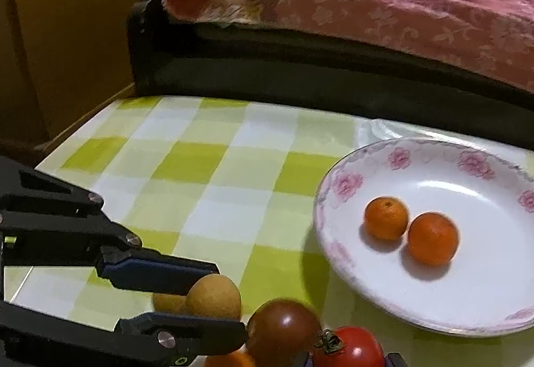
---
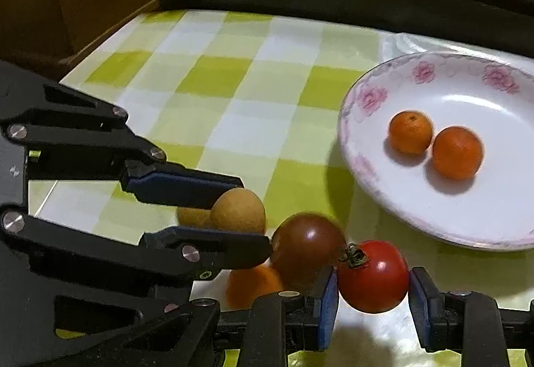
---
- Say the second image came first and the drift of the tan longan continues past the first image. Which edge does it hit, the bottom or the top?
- the bottom
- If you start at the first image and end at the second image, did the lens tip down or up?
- down
